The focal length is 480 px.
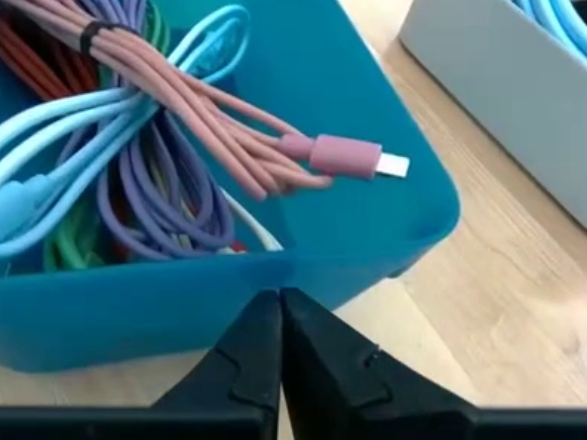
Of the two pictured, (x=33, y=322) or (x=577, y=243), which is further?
(x=577, y=243)

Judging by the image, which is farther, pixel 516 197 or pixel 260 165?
pixel 516 197

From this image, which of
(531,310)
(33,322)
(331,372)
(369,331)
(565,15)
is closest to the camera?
(331,372)

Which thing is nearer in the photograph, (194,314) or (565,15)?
(194,314)

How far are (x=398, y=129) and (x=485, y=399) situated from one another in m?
0.099

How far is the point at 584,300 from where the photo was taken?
223 millimetres

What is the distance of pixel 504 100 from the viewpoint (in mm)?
259

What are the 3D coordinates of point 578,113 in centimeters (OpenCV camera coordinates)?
(12.6, -4.8, 23.2)

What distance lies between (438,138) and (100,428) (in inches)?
9.85

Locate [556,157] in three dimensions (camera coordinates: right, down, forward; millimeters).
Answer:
(125, -30, 247)

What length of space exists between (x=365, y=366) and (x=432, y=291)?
0.134 m

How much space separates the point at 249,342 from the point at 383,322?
0.112 metres

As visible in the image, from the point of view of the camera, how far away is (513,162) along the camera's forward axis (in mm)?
269

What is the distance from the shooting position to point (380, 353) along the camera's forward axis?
0.243 feet

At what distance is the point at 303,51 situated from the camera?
7.38 inches

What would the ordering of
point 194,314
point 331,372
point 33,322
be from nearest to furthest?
point 331,372 → point 33,322 → point 194,314

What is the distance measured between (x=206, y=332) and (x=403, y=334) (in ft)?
0.261

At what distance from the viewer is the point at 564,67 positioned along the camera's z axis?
0.756 feet

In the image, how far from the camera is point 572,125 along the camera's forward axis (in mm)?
236

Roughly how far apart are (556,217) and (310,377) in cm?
21.8

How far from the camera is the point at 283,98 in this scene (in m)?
0.197

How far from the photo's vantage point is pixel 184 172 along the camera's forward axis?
0.145m

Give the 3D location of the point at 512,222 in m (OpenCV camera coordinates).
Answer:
(0.101, 0.001, 0.238)
